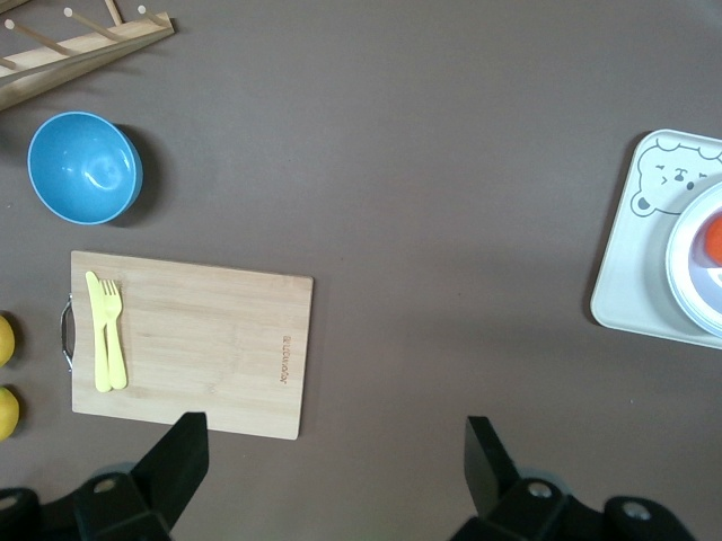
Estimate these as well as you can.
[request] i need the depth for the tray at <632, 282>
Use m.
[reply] ~0.589 meters
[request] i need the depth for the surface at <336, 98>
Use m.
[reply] ~0.560 meters
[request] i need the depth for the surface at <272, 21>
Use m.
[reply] ~0.546 meters
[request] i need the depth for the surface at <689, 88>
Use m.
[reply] ~0.552 meters
